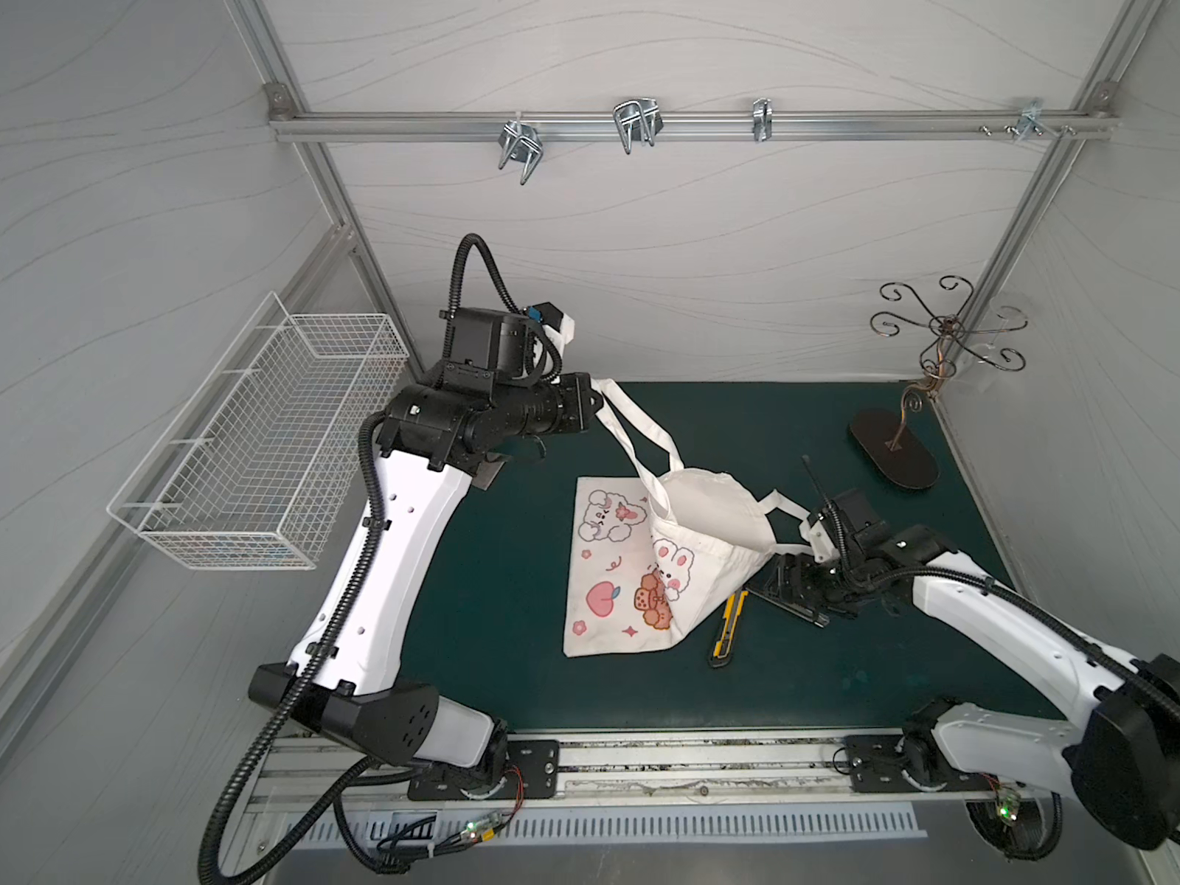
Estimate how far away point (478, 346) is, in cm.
48.6
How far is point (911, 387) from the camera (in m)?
0.999
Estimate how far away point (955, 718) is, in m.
0.637
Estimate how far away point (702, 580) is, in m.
0.818
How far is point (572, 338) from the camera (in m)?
0.631
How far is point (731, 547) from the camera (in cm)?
81.7
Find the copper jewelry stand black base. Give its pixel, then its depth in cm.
(877, 434), 111.4 cm
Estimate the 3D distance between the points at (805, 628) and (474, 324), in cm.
70.7
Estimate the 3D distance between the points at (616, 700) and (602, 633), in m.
0.102
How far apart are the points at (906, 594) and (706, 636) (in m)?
0.364
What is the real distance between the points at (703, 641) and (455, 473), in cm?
55.5
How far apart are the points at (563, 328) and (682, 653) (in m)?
0.538
